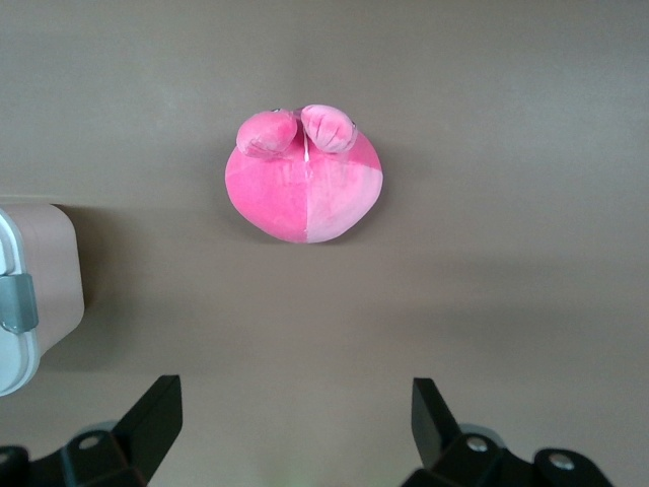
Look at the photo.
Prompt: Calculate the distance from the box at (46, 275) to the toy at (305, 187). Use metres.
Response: 0.339 m

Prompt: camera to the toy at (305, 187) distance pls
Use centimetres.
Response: 40.7 cm

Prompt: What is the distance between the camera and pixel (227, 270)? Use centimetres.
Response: 57.2 cm

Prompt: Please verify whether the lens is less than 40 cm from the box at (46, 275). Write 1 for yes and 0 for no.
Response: 0

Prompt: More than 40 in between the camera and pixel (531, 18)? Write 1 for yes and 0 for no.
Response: 0

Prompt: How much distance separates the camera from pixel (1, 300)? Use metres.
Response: 0.419 m

